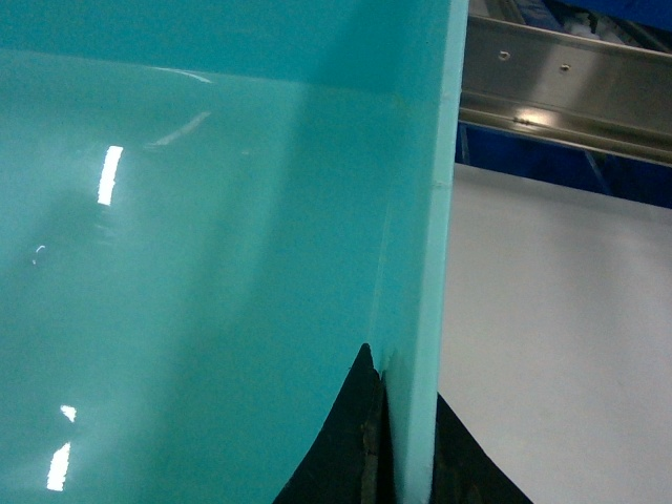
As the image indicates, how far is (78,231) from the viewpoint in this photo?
179 millimetres

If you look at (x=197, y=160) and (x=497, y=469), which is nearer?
(x=497, y=469)

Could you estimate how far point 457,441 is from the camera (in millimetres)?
69

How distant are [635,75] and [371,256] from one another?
38.6 cm

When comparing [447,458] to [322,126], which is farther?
[322,126]

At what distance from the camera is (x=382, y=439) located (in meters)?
0.073

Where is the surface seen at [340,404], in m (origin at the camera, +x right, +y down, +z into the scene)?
(-0.001, 0.026, 0.076)

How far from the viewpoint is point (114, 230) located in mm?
179

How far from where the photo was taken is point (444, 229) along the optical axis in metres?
0.071

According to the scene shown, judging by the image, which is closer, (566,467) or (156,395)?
(156,395)

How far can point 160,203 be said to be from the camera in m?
0.182

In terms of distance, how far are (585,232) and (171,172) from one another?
18.14 inches

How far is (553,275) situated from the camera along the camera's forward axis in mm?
445

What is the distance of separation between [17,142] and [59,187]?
31 mm

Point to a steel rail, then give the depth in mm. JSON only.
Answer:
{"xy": [567, 88], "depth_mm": 413}

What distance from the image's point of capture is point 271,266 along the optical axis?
174 millimetres

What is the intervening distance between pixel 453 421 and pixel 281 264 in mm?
114

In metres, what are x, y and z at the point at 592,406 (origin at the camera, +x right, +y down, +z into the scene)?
(0.218, 0.129, 0.367)
